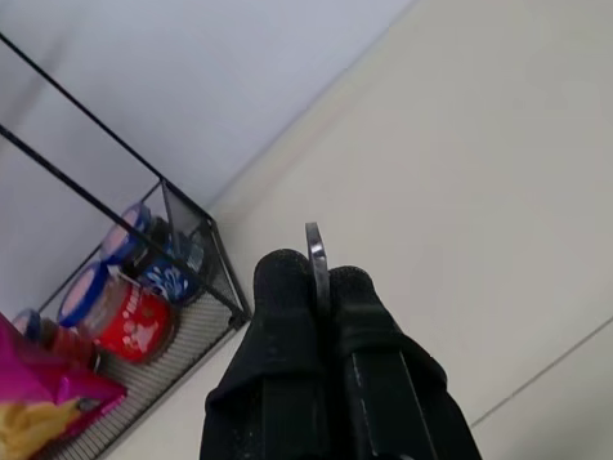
Work out which of point (390, 361) and point (129, 81) is closer to the camera. Going with point (390, 361).
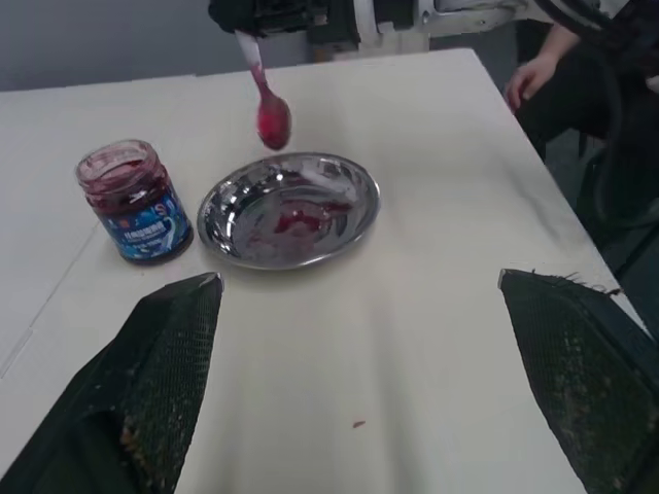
Work out which of point (367, 168) and point (410, 302) is closer to the camera. Going with point (410, 302).
